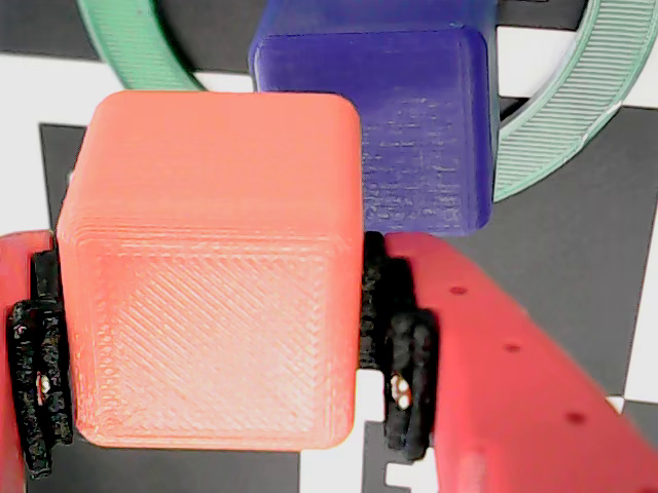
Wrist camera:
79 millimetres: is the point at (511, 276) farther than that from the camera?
yes
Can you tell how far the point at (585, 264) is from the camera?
110 millimetres
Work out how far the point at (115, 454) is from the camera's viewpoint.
142 millimetres
